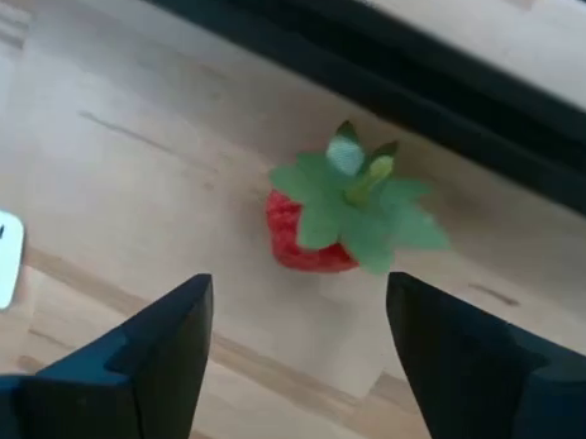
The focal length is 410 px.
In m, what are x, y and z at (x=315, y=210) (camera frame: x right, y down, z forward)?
(0.005, -0.002, 0.095)

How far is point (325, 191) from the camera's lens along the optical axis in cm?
9.7

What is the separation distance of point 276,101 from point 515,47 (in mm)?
64

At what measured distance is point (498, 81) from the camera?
101 millimetres

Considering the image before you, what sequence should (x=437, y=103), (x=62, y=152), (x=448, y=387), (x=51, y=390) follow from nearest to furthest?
(x=51, y=390)
(x=448, y=387)
(x=437, y=103)
(x=62, y=152)

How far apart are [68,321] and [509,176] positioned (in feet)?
0.483

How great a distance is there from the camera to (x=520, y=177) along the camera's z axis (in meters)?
0.112

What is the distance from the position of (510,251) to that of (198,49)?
0.351ft

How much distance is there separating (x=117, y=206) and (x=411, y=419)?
0.120 meters

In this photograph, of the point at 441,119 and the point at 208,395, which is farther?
the point at 208,395

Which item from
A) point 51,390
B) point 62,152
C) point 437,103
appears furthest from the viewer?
point 62,152

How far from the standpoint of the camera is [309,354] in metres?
0.136

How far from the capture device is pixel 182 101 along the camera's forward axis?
0.388 feet

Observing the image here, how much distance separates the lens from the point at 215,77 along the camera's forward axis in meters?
0.116

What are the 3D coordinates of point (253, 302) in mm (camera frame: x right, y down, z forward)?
(-13, 27, 133)

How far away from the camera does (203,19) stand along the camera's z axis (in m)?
0.110

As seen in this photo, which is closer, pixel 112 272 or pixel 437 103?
pixel 437 103

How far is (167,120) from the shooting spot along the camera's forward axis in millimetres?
120

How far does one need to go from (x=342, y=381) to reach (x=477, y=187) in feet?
0.245

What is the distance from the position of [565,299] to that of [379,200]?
7.2cm

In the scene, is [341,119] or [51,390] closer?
[51,390]

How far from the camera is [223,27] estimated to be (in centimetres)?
11.0

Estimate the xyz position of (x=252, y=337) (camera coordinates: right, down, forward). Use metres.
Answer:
(-0.014, 0.039, 0.136)
